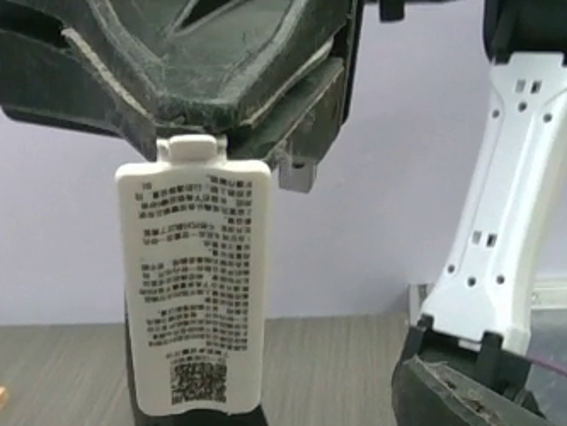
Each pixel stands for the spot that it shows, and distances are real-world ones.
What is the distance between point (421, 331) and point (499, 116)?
0.501ft

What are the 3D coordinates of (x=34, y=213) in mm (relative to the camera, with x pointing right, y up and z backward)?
(-298, -1, -861)

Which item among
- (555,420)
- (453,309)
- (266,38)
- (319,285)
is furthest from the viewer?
(319,285)

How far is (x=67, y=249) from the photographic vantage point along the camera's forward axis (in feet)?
2.87

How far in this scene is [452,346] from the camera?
496 mm

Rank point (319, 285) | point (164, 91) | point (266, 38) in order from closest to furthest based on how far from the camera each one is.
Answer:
1. point (164, 91)
2. point (266, 38)
3. point (319, 285)

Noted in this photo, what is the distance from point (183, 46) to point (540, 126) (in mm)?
407

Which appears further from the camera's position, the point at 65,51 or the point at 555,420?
the point at 555,420

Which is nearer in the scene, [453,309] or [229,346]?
[229,346]

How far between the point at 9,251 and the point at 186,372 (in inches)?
32.62

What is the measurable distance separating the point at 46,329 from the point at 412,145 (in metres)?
0.47

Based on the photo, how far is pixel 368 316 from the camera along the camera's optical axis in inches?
31.78

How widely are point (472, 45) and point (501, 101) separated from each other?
22.0 cm

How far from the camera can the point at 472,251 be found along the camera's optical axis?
0.50 meters

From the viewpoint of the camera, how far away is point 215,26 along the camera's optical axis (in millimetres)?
144

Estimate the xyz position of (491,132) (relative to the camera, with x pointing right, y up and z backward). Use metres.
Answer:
(0.137, 0.053, -0.515)

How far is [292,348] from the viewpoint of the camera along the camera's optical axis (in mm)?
769

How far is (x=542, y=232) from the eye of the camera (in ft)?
1.63

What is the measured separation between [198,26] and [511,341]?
1.271 ft

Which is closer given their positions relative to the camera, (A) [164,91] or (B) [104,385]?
(A) [164,91]

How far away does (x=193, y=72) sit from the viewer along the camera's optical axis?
0.393ft

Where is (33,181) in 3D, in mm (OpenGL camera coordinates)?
(-293, 36, -842)

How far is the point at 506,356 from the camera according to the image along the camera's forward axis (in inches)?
18.49
